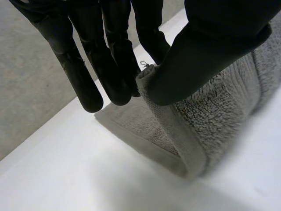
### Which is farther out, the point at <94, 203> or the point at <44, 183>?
The farther one is the point at <44, 183>.

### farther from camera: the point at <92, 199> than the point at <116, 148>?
Nope.

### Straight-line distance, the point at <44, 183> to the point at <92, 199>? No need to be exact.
Best guess: 145 millimetres.

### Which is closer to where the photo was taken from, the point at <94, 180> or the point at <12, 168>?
Pretty sure it's the point at <94, 180>.

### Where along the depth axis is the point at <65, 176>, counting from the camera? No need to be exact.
Close to 338 millimetres.

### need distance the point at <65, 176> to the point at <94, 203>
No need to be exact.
My estimate is 106 millimetres.

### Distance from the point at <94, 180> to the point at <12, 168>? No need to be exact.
That's roughly 333 millimetres.

